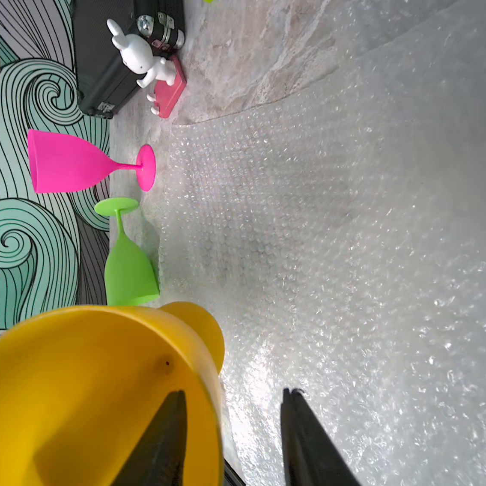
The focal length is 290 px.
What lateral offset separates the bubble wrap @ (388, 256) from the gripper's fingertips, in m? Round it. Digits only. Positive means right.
0.12

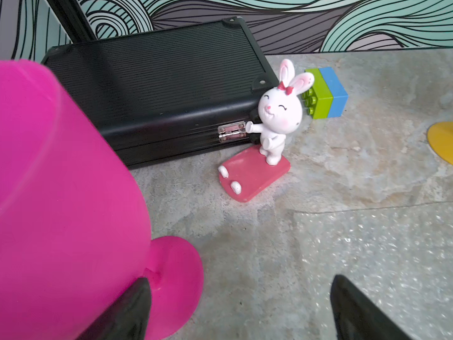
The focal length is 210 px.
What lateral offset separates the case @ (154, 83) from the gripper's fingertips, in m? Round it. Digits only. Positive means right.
-0.10

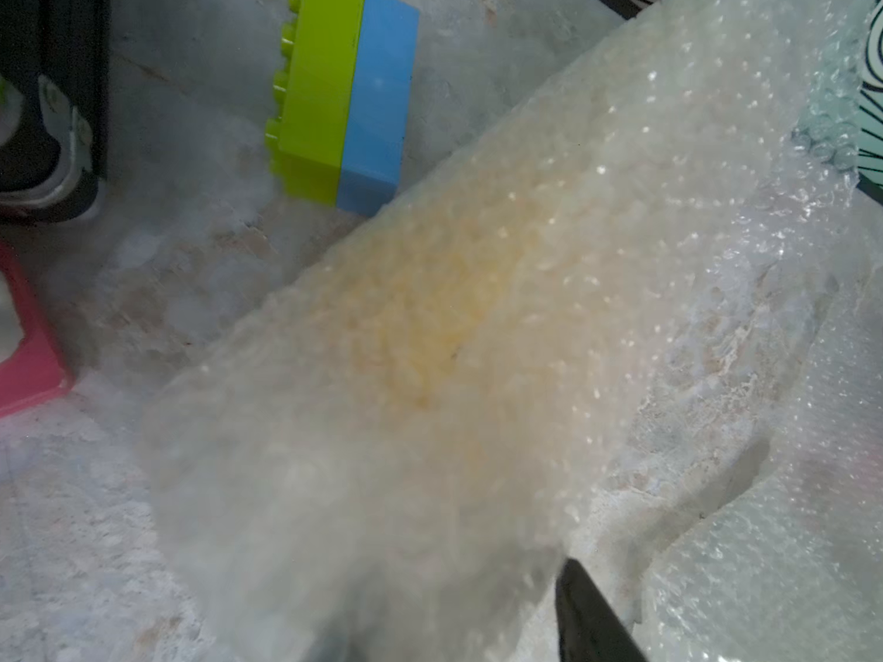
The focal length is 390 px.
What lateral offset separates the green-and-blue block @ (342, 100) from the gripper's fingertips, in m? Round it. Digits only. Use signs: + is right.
-0.04

